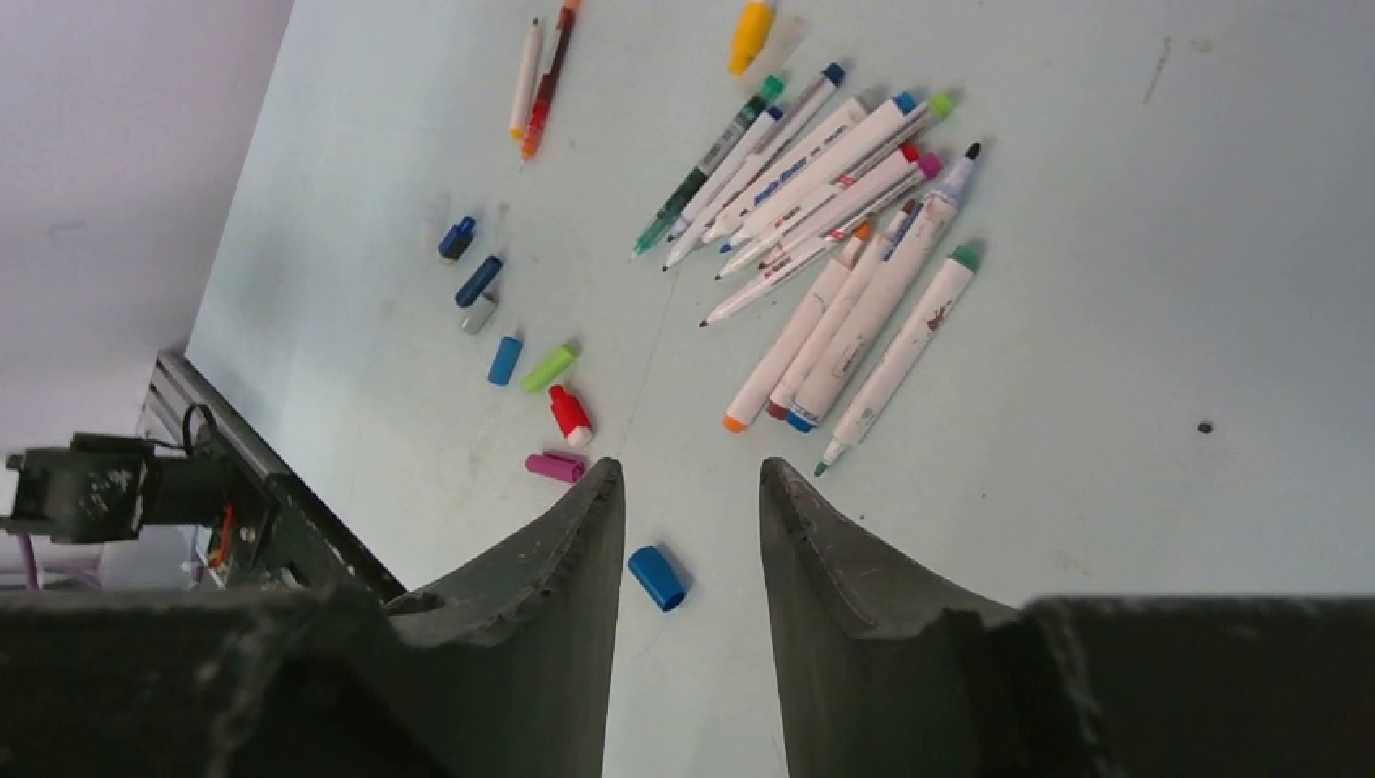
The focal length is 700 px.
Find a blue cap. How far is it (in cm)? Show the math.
Location: (657, 577)
Edge pixels: (637, 549), (678, 604)
Apparent span = sqrt((678 - 637)^2 + (604 - 549)^2) = 69 px
True span ≈ 3.4 cm
Distance = focal length * true span / apparent span = 700 * 3.4 / 69 = 34.5 cm
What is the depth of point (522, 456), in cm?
42.8
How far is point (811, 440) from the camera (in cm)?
31.5
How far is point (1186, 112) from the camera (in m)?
0.25
